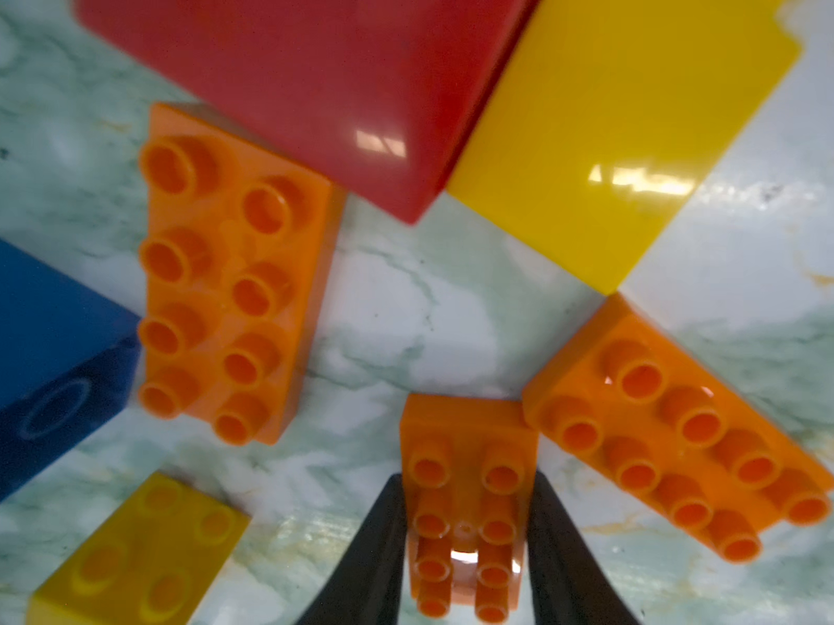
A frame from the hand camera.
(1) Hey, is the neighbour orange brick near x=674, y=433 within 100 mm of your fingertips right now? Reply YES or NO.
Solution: YES
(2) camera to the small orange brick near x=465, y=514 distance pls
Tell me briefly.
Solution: Maybe 85 mm.
